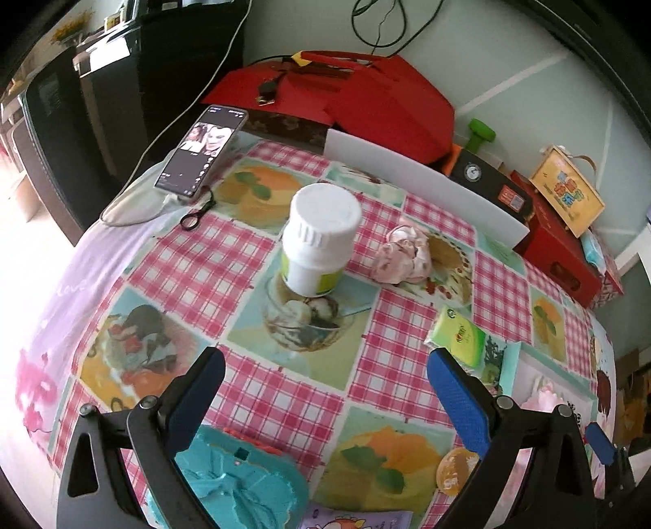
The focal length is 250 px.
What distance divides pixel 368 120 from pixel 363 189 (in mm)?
131

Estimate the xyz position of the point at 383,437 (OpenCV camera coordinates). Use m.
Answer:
(0.051, 0.136, 0.181)

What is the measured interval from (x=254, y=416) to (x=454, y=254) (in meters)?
0.30

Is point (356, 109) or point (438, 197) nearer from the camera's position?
point (356, 109)

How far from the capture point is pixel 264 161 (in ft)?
1.08

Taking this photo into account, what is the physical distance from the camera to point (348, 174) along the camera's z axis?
0.34 m

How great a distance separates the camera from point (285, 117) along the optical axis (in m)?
0.48

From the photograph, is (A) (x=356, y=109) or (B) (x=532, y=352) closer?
(B) (x=532, y=352)

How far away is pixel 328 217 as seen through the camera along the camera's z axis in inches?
6.40

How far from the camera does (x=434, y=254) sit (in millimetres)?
296

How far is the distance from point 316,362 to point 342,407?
0.05m

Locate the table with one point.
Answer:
(60, 285)

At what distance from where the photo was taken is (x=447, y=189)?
14.11 inches

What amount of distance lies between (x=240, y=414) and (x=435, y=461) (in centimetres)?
18.2

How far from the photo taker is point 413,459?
0.564ft

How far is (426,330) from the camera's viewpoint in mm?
244

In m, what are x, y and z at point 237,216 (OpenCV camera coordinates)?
(-0.102, -0.074, 0.274)

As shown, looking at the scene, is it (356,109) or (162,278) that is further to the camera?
(356,109)
